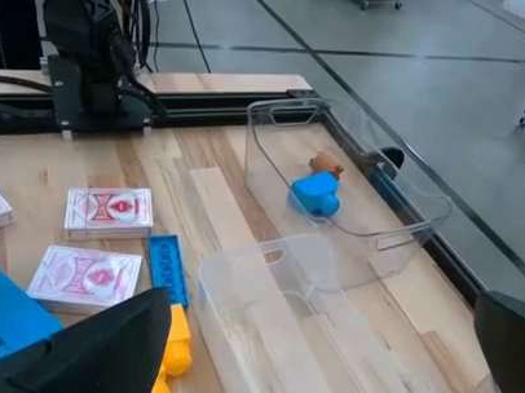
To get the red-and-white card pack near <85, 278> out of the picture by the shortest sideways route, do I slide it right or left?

left

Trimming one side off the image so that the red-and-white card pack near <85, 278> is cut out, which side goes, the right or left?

left

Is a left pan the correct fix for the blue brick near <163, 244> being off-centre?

yes

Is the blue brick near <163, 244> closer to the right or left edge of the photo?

left

